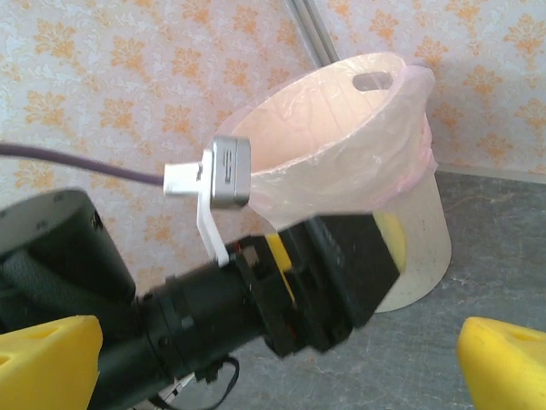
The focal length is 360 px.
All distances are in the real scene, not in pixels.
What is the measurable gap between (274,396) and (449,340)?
10.03 inches

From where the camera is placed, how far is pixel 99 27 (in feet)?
1.68

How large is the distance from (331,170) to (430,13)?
0.36 meters

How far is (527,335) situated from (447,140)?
67.6 cm

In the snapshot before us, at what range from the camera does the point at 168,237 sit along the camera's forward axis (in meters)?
0.63

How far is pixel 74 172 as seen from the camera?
1.738ft

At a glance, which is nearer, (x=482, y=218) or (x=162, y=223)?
(x=482, y=218)

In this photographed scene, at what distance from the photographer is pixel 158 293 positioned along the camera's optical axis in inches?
8.17

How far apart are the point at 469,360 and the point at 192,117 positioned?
591 millimetres

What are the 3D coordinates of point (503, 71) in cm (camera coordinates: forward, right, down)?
(51.5, 34.4, -19.9)

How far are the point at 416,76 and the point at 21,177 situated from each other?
525 mm

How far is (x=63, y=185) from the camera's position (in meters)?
0.53

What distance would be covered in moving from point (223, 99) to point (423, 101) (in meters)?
0.38

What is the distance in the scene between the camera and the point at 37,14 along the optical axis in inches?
18.57

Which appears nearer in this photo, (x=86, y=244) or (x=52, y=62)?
(x=86, y=244)

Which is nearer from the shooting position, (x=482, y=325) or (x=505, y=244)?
(x=482, y=325)

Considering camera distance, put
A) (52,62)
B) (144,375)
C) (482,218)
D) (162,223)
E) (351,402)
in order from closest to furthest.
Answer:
1. (144,375)
2. (351,402)
3. (52,62)
4. (482,218)
5. (162,223)

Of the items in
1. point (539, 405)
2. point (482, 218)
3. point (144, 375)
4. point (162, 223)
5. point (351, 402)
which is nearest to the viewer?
point (539, 405)

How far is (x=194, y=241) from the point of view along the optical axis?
0.66m

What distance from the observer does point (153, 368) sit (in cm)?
18.9

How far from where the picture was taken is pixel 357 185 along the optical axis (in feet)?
1.20

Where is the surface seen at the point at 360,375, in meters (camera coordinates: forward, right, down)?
(0.474, 0.117, 0.228)

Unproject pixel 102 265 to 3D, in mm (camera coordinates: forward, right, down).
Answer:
(168, -80, 28)
